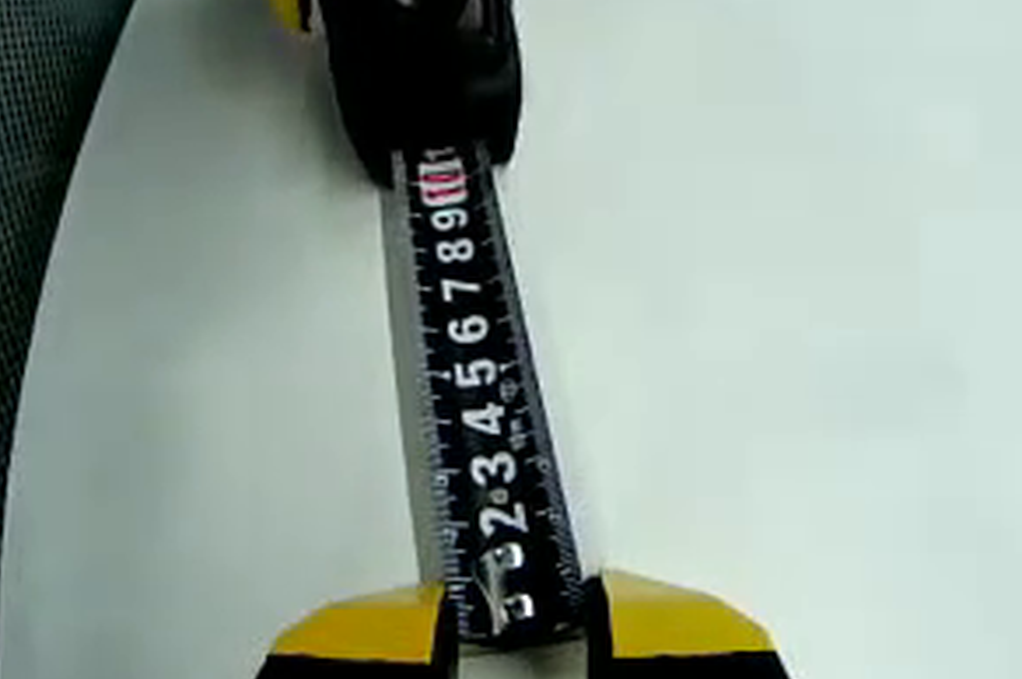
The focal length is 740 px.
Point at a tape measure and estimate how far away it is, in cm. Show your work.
Location: (491, 463)
Opposite edges: (423, 409), (536, 384)
Span in pixels = √((536 - 423)² + (409 - 384)²) = 116 px
Physical span ≈ 2.2 cm
Distance from the camera = focal length · physical span / span in pixels = 740 · 2.2 / 116 = 14.0 cm
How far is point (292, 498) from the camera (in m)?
0.14
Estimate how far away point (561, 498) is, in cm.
12.9
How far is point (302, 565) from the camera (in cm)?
13.0
